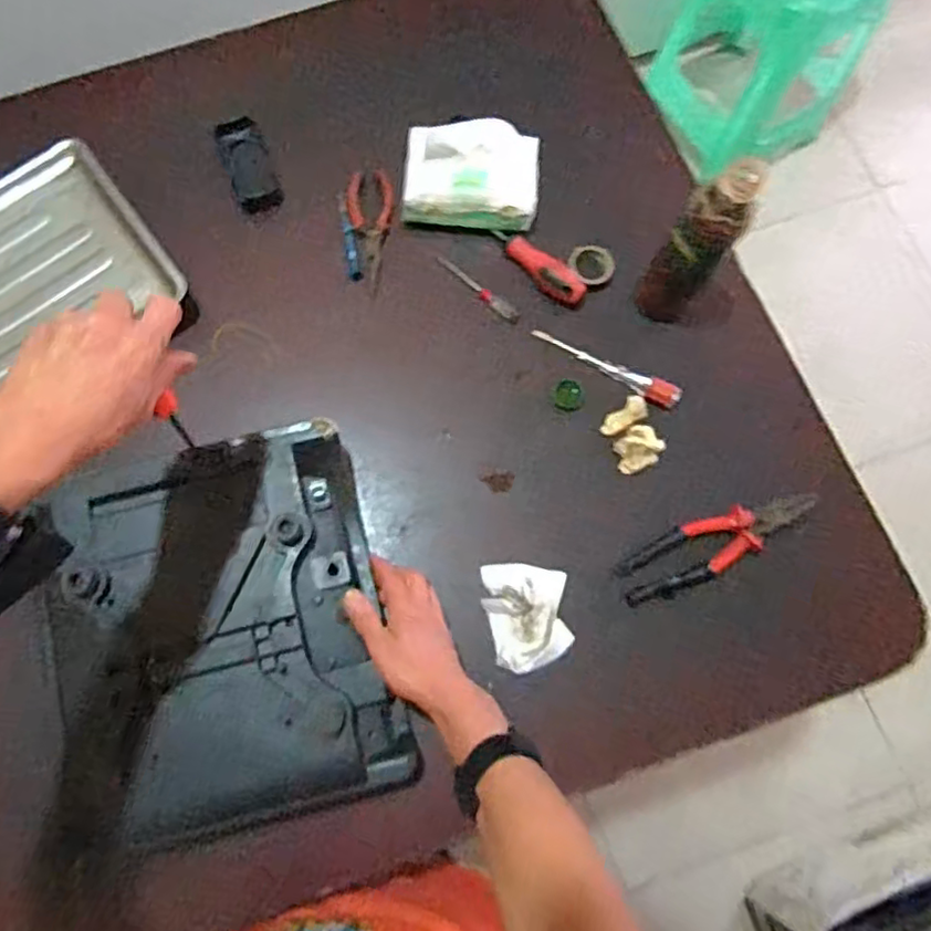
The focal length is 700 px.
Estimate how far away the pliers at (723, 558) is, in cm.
69.8
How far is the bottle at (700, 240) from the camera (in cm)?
69.1
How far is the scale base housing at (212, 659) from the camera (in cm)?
64.6
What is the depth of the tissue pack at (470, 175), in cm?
76.5
